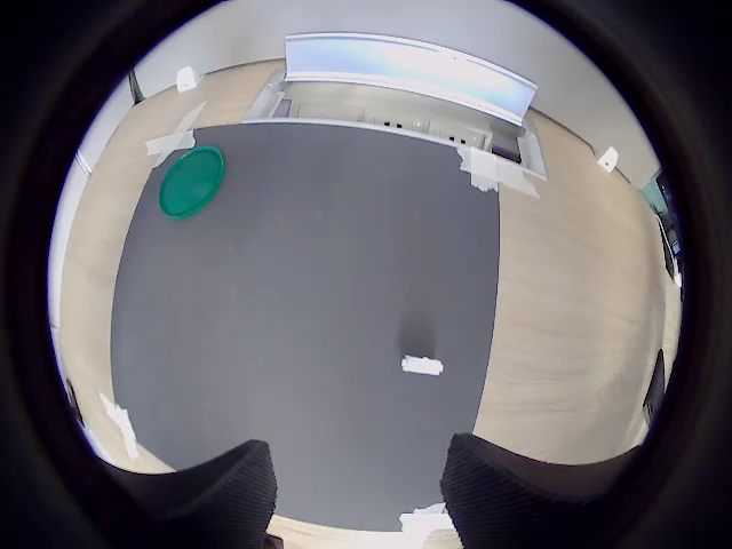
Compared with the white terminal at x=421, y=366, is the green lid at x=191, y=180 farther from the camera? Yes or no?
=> Yes.
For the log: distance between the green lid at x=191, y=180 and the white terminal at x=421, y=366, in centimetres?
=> Close to 28.0 centimetres.
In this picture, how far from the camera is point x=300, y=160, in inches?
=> Maybe 10.8 inches.
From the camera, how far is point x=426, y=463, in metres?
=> About 0.227 metres.
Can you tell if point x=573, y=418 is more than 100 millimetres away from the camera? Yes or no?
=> Yes.
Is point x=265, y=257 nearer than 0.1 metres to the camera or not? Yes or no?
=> No.
